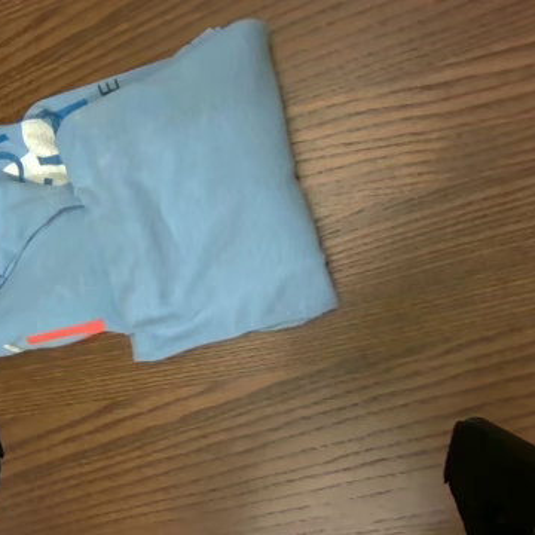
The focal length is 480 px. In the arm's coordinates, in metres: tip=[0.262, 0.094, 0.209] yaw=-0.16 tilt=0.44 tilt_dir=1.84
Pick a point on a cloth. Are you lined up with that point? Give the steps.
Cloth: at (106, 214)
Spot straight below the gripper: (288, 316)
Error right in the picture ≈ -0.112 m
Error up in the picture ≈ 0.060 m
Picture right, in the arm's axes = (cos(yaw), sin(yaw)) = (cos(-0.16), sin(-0.16)) = (0.987, -0.159)
Picture up, in the arm's axes = (-sin(yaw), cos(yaw)) = (0.159, 0.987)
Move = error right * picture right + error up * picture up = -0.112 * (0.987, -0.159) + 0.060 * (0.159, 0.987) = (-0.101, 0.077) m
New position = tip + move = (0.262, 0.094) + (-0.101, 0.077) = (0.161, 0.171) m
Length of the move = sqrt((-0.101)^2 + 0.077^2) = 0.127 m
Lined up (within 0.02 m)? 0.127 >= 0.02, so no
